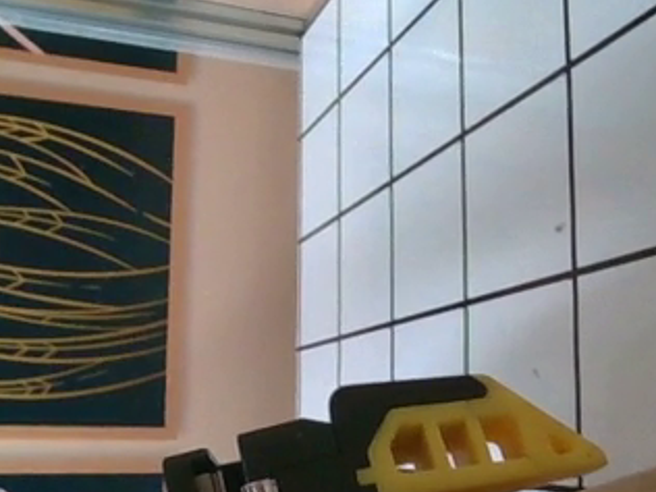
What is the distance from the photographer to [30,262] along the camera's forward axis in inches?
29.67

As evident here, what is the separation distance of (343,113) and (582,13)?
312mm

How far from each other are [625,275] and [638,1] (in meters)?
0.117

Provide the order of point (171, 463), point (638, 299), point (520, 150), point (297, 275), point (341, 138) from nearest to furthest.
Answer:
point (171, 463), point (638, 299), point (520, 150), point (341, 138), point (297, 275)

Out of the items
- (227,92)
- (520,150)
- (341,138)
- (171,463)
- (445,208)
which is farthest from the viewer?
(227,92)

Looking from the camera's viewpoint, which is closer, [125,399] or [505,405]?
[505,405]

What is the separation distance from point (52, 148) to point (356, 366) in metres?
0.373

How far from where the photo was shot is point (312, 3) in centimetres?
83.0

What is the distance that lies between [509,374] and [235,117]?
504 mm

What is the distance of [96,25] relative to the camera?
31.70 inches

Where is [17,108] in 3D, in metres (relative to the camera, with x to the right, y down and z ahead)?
(-0.290, -0.126, 0.780)

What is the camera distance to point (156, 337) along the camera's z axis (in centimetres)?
77.5

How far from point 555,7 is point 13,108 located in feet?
1.772

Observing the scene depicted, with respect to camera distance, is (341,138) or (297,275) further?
(297,275)

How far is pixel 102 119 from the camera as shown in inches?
31.72

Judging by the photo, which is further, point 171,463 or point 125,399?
point 125,399

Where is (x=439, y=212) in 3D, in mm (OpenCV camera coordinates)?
(69, -20, 518)

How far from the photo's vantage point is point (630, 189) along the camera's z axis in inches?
14.01

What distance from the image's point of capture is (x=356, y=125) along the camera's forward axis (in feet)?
2.165

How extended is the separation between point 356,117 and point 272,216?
202 millimetres

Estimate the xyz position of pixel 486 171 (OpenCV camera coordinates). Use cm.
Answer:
(8.9, -4.1, 46.8)

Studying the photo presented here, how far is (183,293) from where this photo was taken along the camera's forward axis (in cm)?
79.1

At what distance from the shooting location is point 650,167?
1.133 feet
